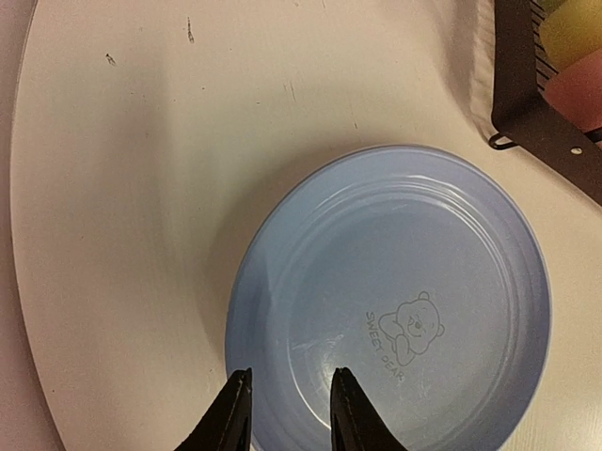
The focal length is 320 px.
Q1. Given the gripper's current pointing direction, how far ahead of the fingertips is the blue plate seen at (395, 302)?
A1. about 6.9 centimetres

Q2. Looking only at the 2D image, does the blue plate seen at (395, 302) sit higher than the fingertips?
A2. yes

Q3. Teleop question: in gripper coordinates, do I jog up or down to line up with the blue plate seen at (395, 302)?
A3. down

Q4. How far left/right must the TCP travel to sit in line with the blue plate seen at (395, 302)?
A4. 5.6 centimetres right

